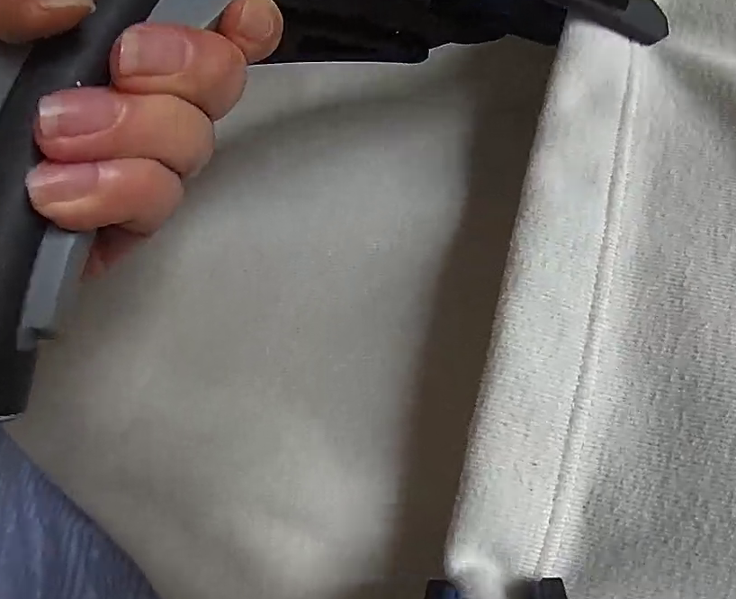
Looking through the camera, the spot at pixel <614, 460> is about 10 cm away.
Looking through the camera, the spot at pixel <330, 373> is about 15 cm away.
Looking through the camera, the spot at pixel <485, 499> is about 10 cm away.
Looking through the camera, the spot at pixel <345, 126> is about 20 cm away.
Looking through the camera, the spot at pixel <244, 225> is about 20 cm away.
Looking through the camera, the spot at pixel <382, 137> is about 18 cm away.
